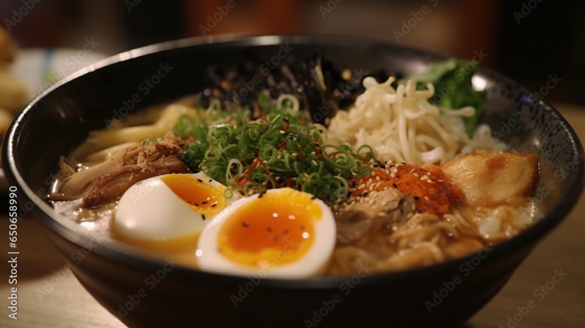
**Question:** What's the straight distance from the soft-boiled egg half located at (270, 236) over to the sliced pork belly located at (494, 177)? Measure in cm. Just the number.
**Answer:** 10.1

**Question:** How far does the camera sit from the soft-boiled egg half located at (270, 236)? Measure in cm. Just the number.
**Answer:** 29.5

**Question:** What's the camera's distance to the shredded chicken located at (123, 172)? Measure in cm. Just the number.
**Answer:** 33.2

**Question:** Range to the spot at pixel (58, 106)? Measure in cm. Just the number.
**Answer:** 34.9

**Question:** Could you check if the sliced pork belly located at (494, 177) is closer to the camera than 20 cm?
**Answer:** no

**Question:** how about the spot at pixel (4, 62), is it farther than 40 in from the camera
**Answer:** no

